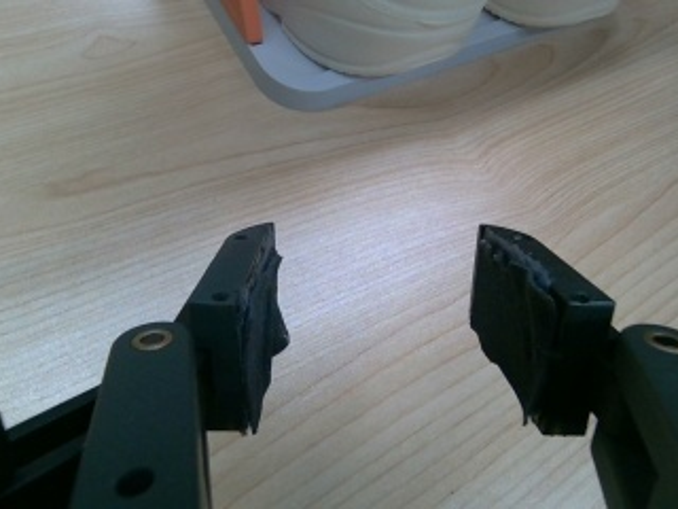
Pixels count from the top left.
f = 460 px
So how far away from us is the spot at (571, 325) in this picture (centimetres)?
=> Estimated at 7.2 centimetres.
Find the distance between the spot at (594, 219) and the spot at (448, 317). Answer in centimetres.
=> Straight line: 9.4 centimetres.
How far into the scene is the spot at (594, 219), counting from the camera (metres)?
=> 0.214 metres from the camera.
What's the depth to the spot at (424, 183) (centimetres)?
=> 19.8 centimetres, roughly.
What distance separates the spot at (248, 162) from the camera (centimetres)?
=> Somewhere near 18.1 centimetres.
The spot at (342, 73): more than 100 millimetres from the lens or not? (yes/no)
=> Yes
